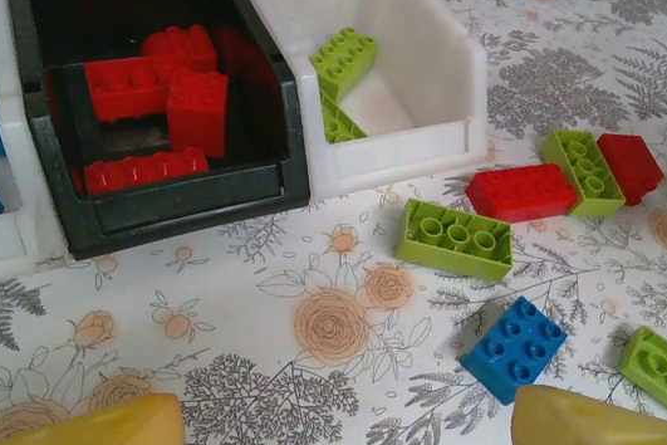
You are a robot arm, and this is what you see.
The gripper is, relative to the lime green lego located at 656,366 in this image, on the left.
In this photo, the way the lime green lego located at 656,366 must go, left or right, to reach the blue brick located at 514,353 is left.
